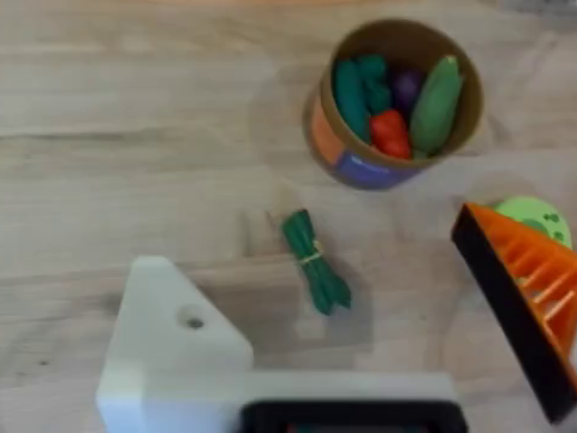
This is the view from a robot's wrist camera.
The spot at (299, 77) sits 51.2 cm from the camera.
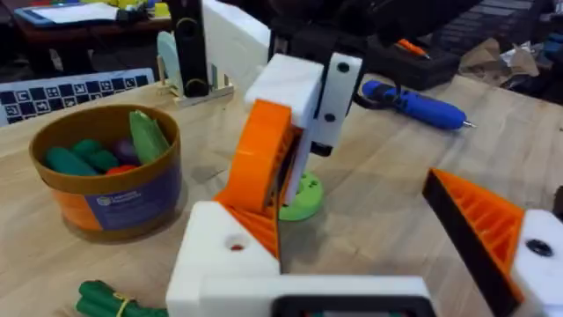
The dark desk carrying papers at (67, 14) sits 124.4 cm from the camera.
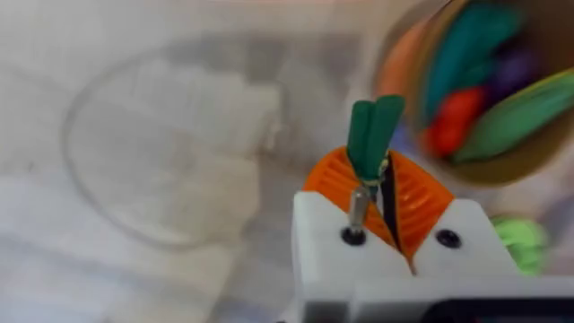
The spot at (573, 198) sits 37.0 cm from the camera.
